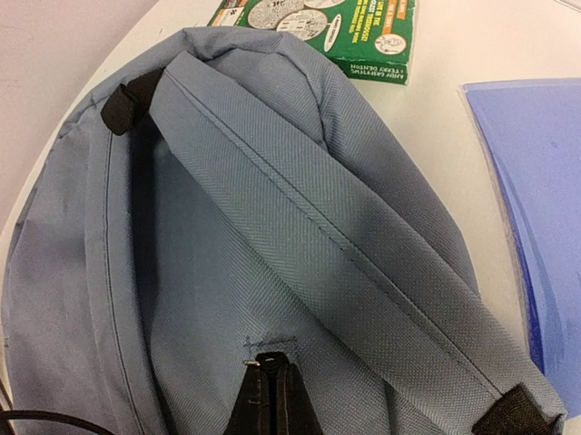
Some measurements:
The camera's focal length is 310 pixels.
From the viewpoint of this photo, pixel column 379, row 25 is 203mm away.
From the camera's viewpoint, the closer of pixel column 448, row 238 and pixel column 149, row 14 is pixel column 448, row 238.
The distance between the lens and pixel column 61, row 58 is 331mm.
As far as I can tell, pixel column 500, row 256 is 152mm from the camera.
Of pixel column 354, row 118 and pixel column 84, row 297, the more remote from the camera is pixel column 84, row 297.
